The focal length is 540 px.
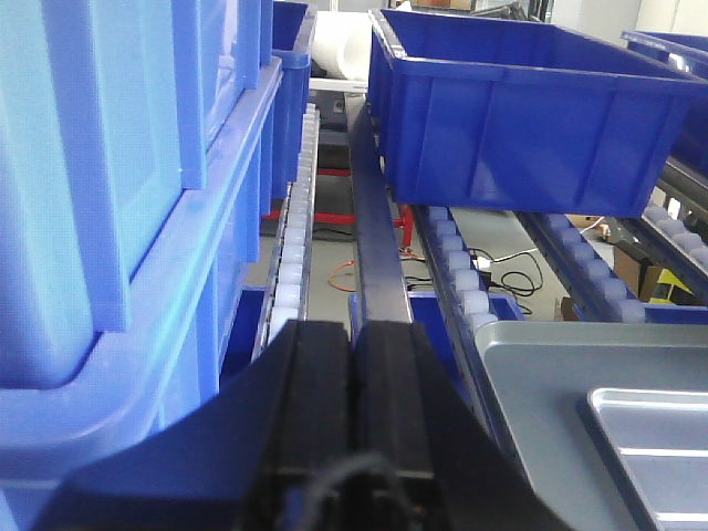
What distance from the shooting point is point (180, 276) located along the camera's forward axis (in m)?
0.204

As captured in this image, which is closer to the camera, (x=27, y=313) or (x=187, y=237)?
(x=27, y=313)

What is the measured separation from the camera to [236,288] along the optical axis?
0.485m

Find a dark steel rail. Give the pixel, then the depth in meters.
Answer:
[374, 221], 0.610 meters

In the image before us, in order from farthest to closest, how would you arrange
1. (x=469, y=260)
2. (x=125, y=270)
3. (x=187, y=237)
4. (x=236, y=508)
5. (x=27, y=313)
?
1. (x=469, y=260)
2. (x=187, y=237)
3. (x=125, y=270)
4. (x=27, y=313)
5. (x=236, y=508)

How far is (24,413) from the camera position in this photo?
144 millimetres

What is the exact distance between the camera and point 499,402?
1.242 feet

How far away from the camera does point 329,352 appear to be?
0.105m

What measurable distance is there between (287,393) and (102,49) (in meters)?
0.126

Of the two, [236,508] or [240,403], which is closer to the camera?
[236,508]

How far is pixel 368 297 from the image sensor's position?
0.461 m

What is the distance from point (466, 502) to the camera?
63mm

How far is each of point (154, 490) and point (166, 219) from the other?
0.189m

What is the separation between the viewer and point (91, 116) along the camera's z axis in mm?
153

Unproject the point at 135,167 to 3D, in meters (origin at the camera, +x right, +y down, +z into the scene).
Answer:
(-0.076, -0.028, 0.204)

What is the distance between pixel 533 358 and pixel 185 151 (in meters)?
0.310

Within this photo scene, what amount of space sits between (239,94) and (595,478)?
1.139 feet

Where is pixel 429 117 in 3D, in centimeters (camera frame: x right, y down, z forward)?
(9.6, -13.4, 58.9)
